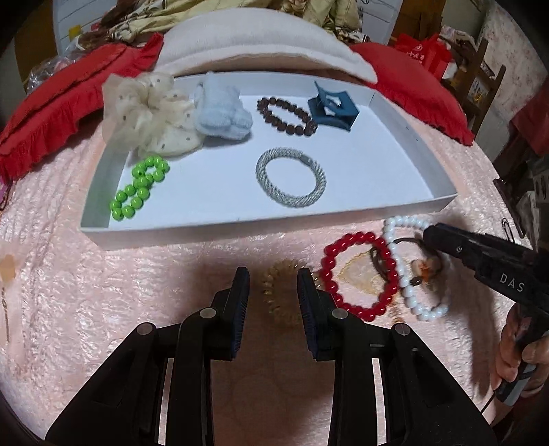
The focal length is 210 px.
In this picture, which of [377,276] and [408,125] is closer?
[377,276]

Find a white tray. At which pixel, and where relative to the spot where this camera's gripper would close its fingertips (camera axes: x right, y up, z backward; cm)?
(260,226), offset (-0.6, 3.4, 0.0)

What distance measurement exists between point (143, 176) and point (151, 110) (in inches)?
2.63

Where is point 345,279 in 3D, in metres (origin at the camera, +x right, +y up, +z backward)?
(0.050, -0.038, -0.135)

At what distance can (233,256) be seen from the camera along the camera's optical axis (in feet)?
0.441

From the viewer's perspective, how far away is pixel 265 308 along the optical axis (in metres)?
0.120

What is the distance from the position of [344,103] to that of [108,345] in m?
0.318

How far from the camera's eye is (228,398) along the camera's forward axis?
8.9 centimetres

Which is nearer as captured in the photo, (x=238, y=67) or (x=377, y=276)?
(x=377, y=276)

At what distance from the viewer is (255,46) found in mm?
228

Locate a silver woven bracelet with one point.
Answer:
[291,178]

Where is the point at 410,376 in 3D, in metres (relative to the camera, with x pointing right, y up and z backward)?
(0.044, -0.048, -0.043)

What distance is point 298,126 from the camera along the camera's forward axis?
0.199m

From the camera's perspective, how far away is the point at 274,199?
15.9 cm

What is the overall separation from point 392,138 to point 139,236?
0.996ft

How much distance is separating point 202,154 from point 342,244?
0.139m

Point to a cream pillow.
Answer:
(260,41)

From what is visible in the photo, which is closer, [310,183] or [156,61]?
[310,183]

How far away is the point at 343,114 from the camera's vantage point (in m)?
0.201

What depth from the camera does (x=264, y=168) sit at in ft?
0.561

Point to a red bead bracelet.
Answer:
[357, 271]

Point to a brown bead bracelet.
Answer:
(286, 115)

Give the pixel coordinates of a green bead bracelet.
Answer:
(139, 187)
